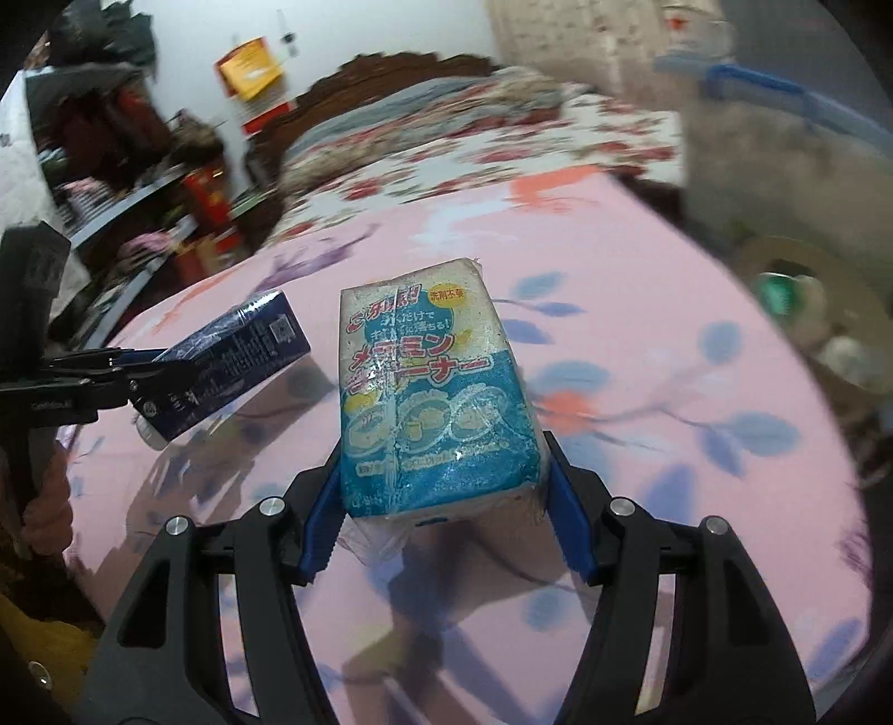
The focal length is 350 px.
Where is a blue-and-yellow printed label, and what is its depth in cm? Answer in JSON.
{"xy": [430, 391], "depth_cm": 9.9}
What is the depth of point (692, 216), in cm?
44.3
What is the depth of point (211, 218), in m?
1.596
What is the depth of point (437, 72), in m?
1.673
